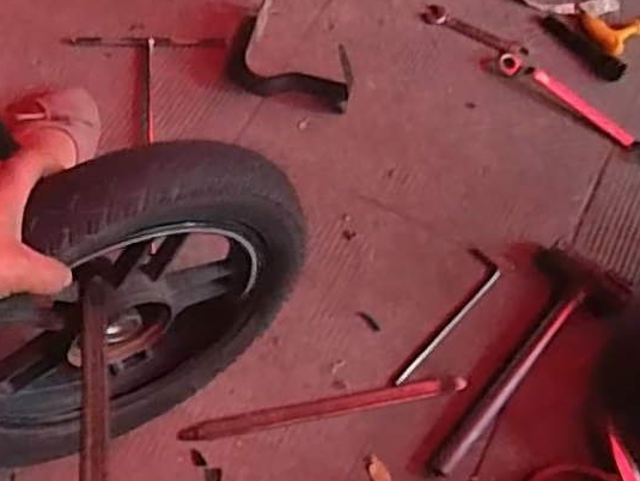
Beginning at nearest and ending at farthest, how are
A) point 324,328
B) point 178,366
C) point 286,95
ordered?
point 178,366
point 324,328
point 286,95

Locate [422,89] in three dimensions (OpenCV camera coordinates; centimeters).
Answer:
(12.7, -18.8, 96.9)

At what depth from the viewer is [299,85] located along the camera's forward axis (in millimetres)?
940

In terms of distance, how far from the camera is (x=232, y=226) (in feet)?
2.011

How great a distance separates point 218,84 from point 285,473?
463mm

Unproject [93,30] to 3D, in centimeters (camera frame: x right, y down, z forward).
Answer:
(-28.1, -26.1, 95.3)

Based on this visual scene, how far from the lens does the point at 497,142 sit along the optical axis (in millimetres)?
947

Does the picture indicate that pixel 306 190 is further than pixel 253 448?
Yes

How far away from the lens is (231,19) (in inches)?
38.14

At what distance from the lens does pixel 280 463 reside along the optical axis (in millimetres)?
781

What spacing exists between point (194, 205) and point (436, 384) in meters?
0.388

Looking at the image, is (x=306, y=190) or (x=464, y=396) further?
(x=306, y=190)

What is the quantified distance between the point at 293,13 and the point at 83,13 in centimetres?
26.4

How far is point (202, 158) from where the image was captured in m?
0.539

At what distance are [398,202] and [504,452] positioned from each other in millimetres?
299

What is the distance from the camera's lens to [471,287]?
34.31 inches

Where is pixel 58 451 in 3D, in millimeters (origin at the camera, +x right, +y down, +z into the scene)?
(-240, 193, 697)

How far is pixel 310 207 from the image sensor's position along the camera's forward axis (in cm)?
89.0

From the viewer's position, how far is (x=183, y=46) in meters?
0.954

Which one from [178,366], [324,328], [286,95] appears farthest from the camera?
[286,95]

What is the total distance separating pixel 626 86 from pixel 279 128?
44.0 centimetres

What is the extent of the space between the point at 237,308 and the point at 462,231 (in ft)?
0.975
